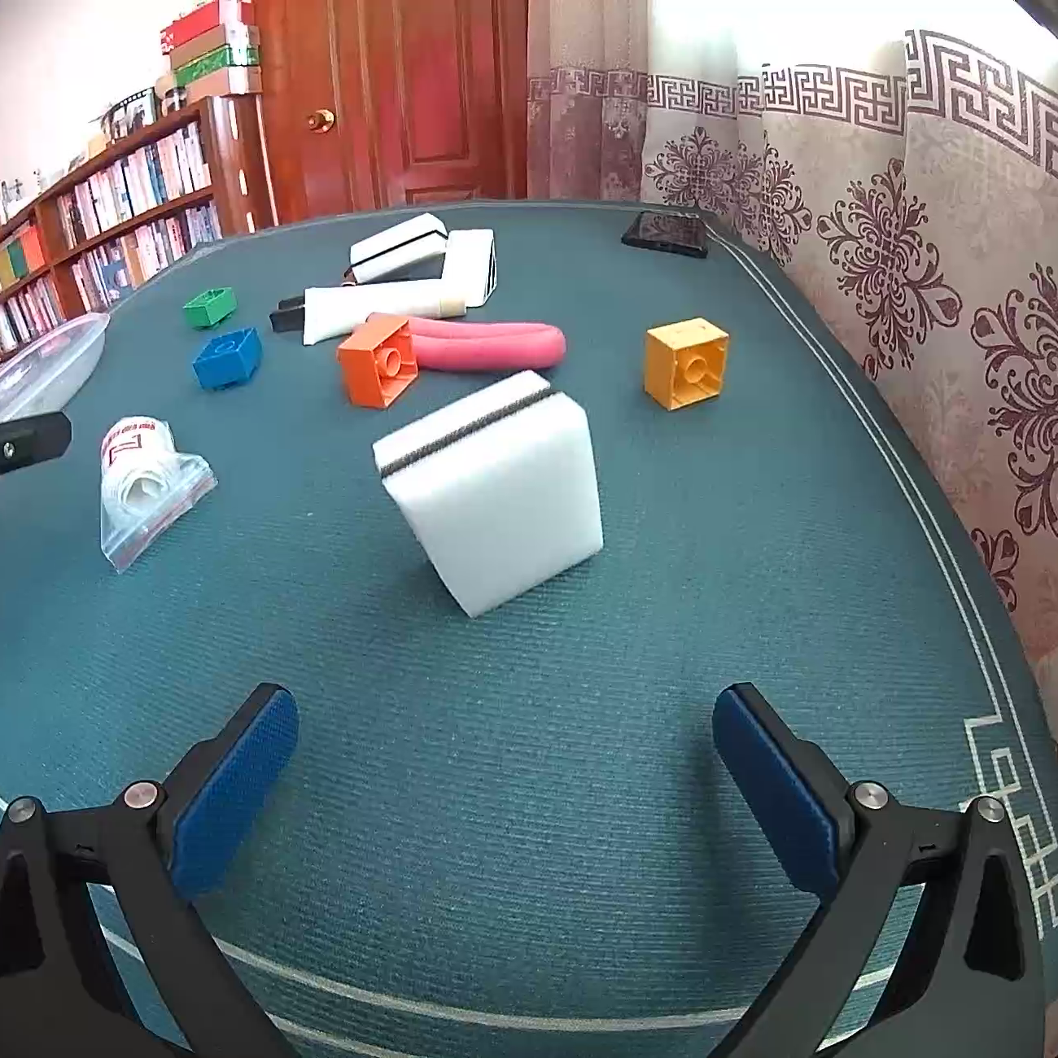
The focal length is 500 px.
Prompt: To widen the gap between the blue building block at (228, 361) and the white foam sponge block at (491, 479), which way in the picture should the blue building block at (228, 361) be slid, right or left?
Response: left

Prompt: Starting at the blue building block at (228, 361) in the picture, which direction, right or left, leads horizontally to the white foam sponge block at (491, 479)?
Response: right

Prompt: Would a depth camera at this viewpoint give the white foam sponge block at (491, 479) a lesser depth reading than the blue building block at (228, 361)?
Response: yes

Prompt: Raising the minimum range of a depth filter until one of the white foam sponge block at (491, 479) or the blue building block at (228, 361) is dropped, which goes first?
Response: the white foam sponge block

